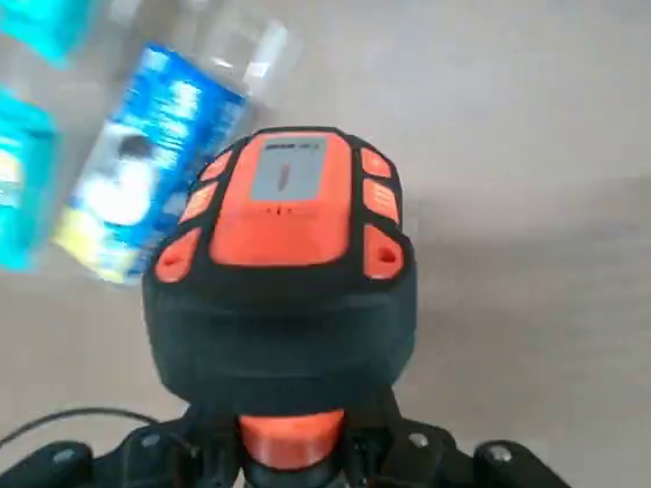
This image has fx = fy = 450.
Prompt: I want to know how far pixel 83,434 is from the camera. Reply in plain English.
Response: Pixel 83,434 has a depth from the camera of 502 mm.

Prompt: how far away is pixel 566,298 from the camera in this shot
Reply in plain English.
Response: The depth of pixel 566,298 is 370 mm.

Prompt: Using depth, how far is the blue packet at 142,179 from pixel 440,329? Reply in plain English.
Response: As the crow flies, the blue packet at 142,179 to pixel 440,329 is 277 mm.

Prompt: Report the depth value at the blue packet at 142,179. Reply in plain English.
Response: From where the picture was taken, the blue packet at 142,179 is about 334 mm away.

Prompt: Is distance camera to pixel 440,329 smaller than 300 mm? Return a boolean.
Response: false

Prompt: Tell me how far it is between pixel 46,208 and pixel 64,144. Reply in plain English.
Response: The Euclidean distance from pixel 46,208 to pixel 64,144 measures 54 mm.

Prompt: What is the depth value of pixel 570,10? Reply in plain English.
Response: The range from the camera to pixel 570,10 is 330 mm.

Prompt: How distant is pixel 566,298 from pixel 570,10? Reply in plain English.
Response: The vector from pixel 570,10 to pixel 566,298 has a length of 225 mm.

